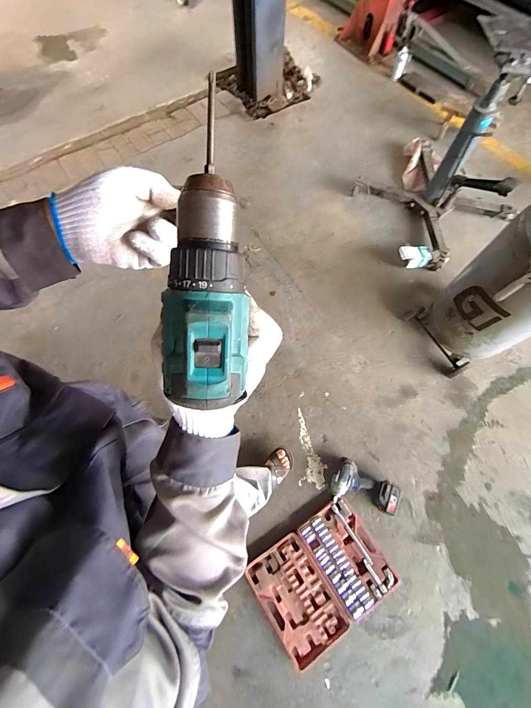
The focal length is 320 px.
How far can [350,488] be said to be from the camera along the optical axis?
4.349ft

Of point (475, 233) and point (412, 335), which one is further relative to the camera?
point (475, 233)

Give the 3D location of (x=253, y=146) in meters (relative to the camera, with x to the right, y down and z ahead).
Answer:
(-0.079, -1.395, 2.154)

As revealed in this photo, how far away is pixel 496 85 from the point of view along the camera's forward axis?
138.9 cm

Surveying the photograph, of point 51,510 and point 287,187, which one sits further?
point 287,187

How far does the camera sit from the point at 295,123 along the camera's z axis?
7.266 feet

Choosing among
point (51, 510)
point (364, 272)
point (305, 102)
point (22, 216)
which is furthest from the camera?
point (305, 102)

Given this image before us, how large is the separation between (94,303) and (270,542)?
143.5 centimetres

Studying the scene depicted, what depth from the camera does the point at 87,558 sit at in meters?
0.209

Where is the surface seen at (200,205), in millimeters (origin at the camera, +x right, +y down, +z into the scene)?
(-37, -84, 181)

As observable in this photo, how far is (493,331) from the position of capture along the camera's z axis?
1271 mm

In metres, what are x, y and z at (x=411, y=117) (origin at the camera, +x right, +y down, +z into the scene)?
(1.027, -1.667, 2.257)

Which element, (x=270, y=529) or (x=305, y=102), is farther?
(x=305, y=102)

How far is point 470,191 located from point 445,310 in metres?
0.980

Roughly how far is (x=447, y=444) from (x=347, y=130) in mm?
2107

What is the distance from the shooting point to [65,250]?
1.064 feet

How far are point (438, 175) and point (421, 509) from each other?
1.670 metres

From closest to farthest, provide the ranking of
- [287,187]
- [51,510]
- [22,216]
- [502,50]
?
1. [51,510]
2. [22,216]
3. [502,50]
4. [287,187]

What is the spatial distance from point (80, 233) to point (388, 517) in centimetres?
152.8

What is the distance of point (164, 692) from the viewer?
24.5 centimetres

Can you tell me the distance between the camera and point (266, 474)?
124.9 centimetres

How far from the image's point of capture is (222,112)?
2.298m

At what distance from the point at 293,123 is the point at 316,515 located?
2432 millimetres
